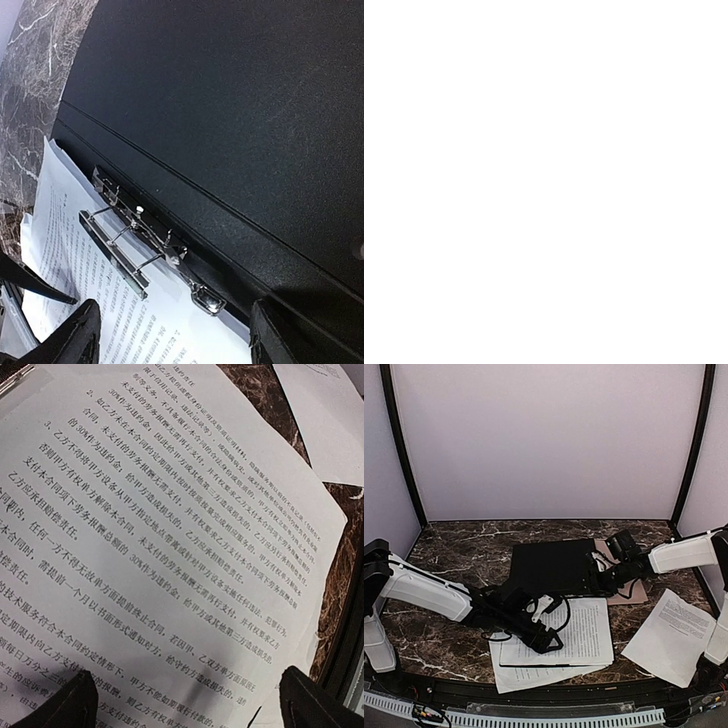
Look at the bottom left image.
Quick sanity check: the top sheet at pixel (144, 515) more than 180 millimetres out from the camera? No
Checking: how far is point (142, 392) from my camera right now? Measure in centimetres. The camera is 12.1 centimetres from point (142, 392).
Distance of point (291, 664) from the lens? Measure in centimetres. Point (291, 664) sits about 14.5 centimetres away.
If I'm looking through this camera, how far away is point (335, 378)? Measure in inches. Approximately 11.1 inches.
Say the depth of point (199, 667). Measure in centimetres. I'd estimate 11.4 centimetres.
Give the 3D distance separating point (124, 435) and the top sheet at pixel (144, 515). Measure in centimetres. I get 4.1 centimetres.
